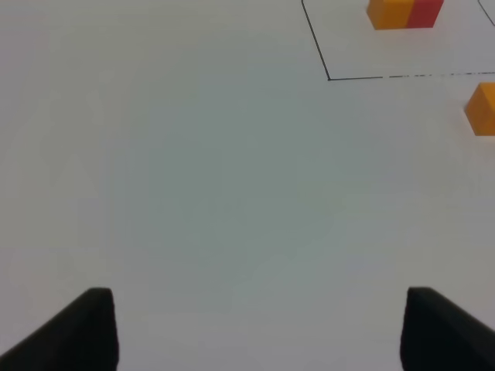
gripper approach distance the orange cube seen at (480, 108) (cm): 37.0
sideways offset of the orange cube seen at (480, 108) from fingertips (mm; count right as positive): 231
